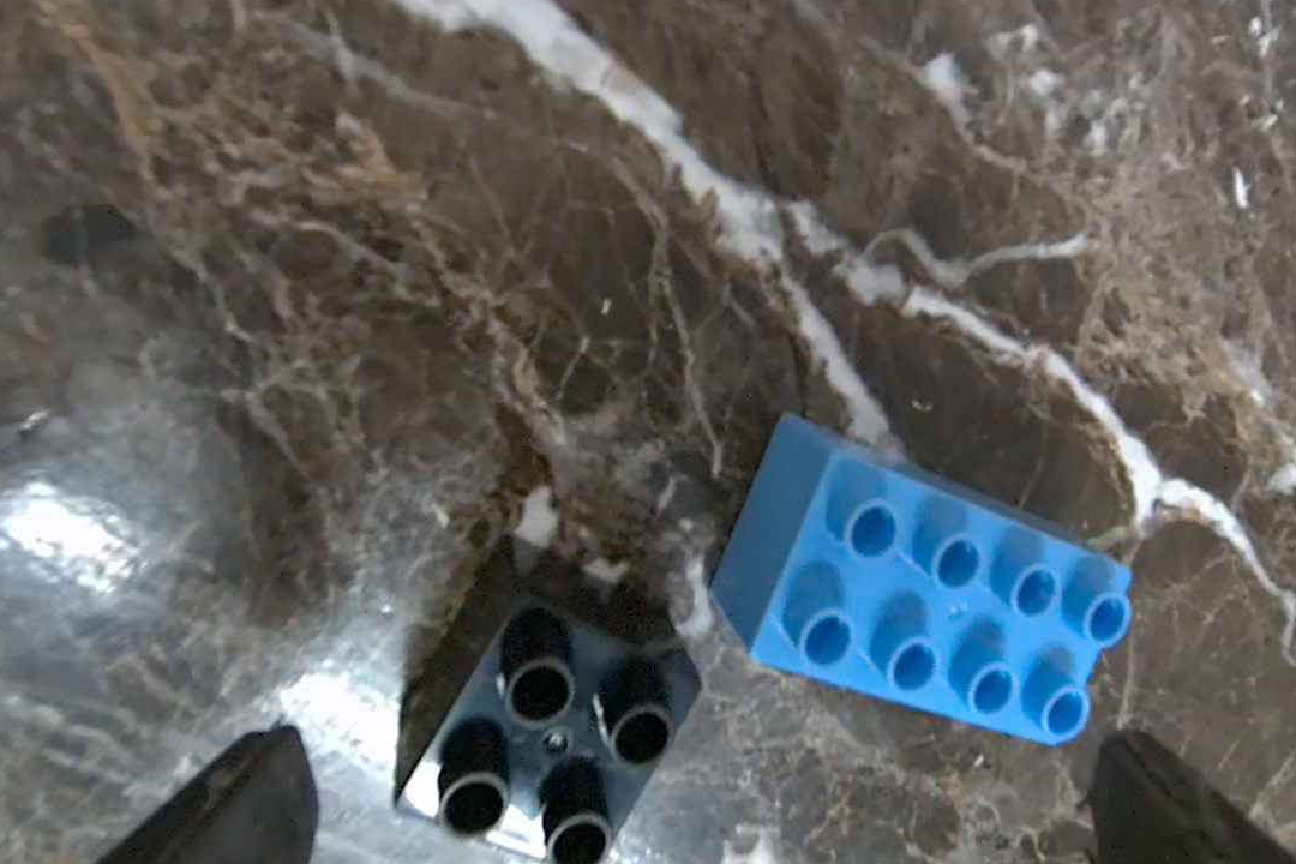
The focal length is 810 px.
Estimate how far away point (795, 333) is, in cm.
13.3
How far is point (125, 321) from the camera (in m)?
0.104
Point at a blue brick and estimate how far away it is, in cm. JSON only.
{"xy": [891, 585], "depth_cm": 12.2}
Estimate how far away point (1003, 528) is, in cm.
12.7
